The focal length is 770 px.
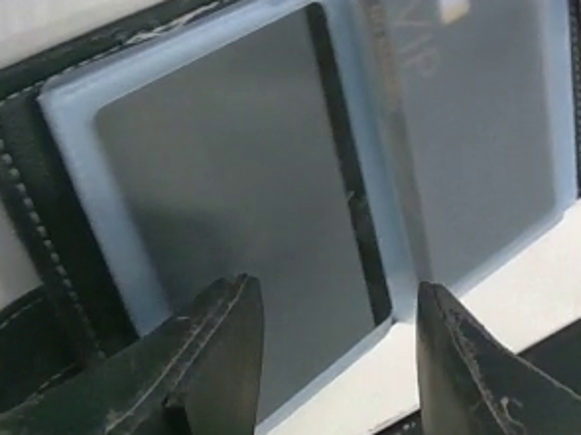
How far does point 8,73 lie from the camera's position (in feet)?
0.43

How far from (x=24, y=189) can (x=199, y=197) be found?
1.33 inches

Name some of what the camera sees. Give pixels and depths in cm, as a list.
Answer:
- greyish card (479,111): 19.2 cm
- dark card (225,170): 15.7 cm

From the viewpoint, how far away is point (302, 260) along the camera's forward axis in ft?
0.58

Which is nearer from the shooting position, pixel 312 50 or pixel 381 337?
pixel 312 50

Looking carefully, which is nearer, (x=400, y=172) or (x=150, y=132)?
(x=150, y=132)

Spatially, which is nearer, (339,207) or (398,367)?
(339,207)

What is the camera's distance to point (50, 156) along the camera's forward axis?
0.14 meters

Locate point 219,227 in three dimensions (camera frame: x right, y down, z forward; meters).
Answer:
(-0.014, 0.002, 0.159)

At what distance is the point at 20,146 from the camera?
5.22 inches

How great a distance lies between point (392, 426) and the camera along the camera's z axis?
23.0 cm

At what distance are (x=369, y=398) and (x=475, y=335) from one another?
0.12m

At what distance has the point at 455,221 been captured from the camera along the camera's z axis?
19.9 centimetres

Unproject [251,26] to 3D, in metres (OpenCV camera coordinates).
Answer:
(-0.007, -0.037, 0.151)

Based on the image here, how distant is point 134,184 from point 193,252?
2.0cm

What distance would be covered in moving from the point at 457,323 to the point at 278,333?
0.07 meters

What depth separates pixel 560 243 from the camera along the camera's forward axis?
255 millimetres

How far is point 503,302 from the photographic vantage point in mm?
245
